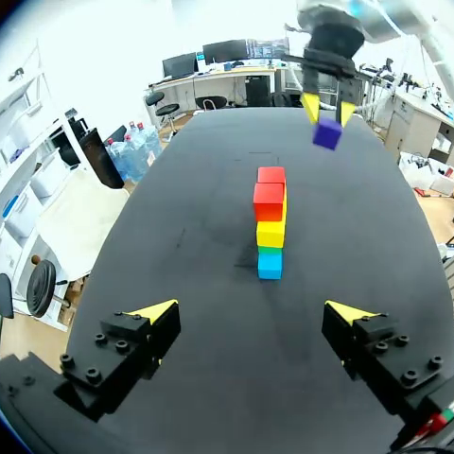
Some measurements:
Q1. Image-space vertical direction needed to move the purple cube at (328, 130) onto the blue cube at (270, 262): up or down?
(A) down
(B) up
A1. (A)

Q2. Is the red cube at (267, 193) under 4 cm wide?
(A) No
(B) Yes
A2. (B)

Q3. At a 1.7 cm opening, is the blue cube at (270, 262) too wide for the gripper fingers?
(A) No
(B) Yes
A3. (B)

Q4. To head to the blue cube at (270, 262), should the red cube at (267, 193) move down or up in the image?
(A) down
(B) up
A4. (A)

Q5. If someone slid the yellow cube at (270, 231) over to the purple cube at (328, 130), would it travel up or down in the frame?
(A) down
(B) up
A5. (B)

